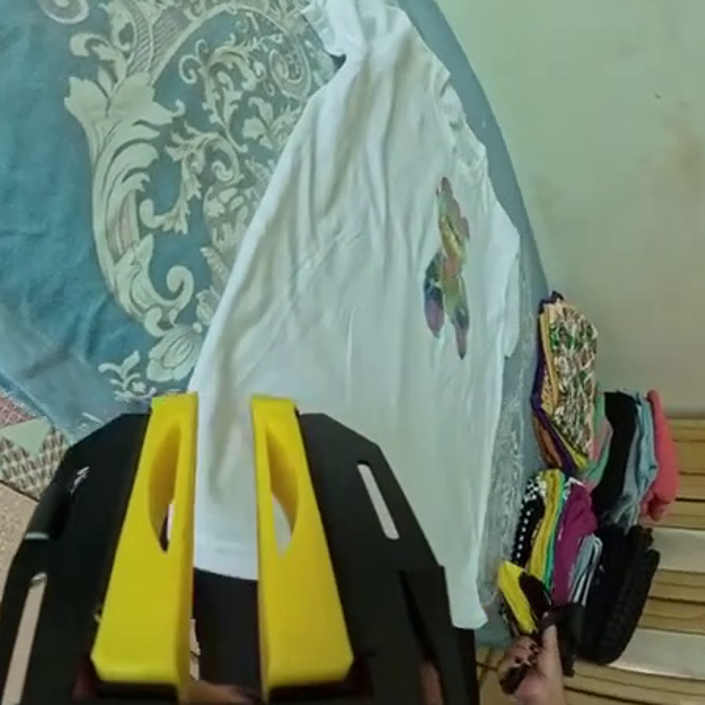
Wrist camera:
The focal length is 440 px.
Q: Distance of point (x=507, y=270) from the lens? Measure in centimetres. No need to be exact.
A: 116 centimetres
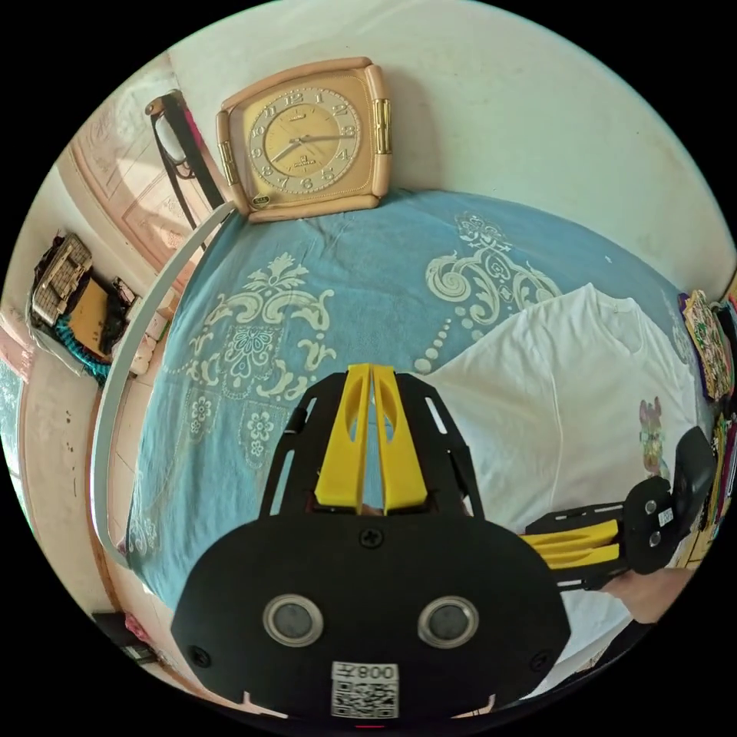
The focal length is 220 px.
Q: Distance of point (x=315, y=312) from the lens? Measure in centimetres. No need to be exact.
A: 37 centimetres
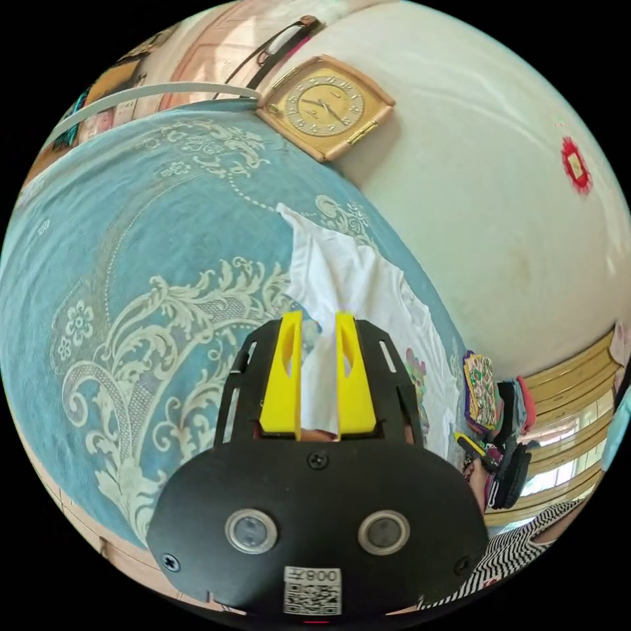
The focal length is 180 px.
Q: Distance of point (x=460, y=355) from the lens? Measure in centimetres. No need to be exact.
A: 102 centimetres
